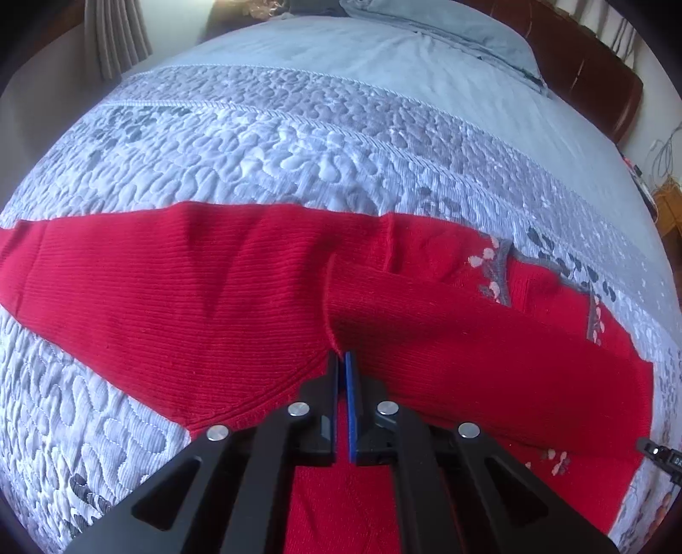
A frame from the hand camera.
Say which is more distant from the camera: the point at (303, 206) or the point at (507, 201).
1: the point at (303, 206) 2: the point at (507, 201)
Answer: 2
The point at (323, 317) — depth?
1: 143 millimetres 2: 78 millimetres
Answer: 1
farther from camera: the point at (249, 100) than the point at (142, 331)?
1: No 2: Yes
Answer: 2
At what distance from the camera does the point at (425, 403) appear?
1: 68 millimetres 2: 244 millimetres 3: 462 millimetres 4: 129 millimetres
Answer: 4
How far does the camera sit from the point at (343, 231)?
1: 172 millimetres 2: 99 millimetres 3: 297 millimetres 4: 513 millimetres
Answer: 1
I'm wondering how far the point at (425, 403) is from the point at (343, 231).
1: 253 millimetres 2: 119 millimetres 3: 541 millimetres
Answer: 2
